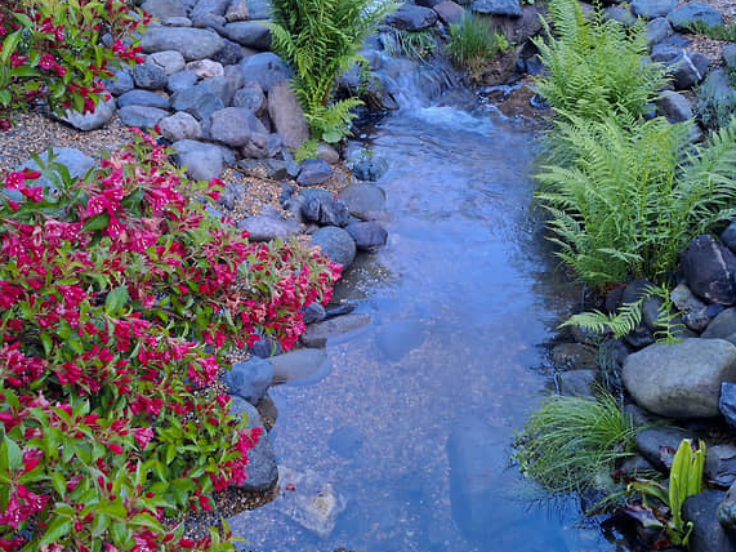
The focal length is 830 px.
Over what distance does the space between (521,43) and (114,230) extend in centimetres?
767

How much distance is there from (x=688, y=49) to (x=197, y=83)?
4.40 metres

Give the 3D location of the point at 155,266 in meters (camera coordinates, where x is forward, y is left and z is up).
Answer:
(2.56, 0.66, 0.03)

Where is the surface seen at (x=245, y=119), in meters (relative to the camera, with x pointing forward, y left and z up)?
(6.66, 0.98, 1.26)

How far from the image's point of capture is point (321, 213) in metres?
6.15

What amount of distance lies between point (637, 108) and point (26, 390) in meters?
5.28

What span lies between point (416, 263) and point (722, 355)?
2.38m

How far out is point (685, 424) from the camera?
4.06 m

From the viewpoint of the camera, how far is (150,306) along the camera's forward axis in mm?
2699

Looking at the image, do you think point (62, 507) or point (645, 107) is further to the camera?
point (645, 107)

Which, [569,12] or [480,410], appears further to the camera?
[569,12]

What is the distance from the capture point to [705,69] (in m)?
7.16

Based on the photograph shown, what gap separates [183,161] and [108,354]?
378 centimetres

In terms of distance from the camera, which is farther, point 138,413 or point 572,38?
point 572,38

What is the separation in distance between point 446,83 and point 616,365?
4.99 m

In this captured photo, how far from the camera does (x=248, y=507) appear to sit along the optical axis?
3.87m

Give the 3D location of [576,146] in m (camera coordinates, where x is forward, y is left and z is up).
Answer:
(5.37, -1.34, 0.83)

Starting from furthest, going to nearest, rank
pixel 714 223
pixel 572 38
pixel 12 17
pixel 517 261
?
pixel 572 38 > pixel 517 261 > pixel 714 223 > pixel 12 17

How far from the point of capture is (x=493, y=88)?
8.89 meters

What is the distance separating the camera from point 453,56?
354 inches

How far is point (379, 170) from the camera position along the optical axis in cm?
705

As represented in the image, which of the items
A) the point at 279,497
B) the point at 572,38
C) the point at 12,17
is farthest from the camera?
the point at 572,38

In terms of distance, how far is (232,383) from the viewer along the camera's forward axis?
4.39m
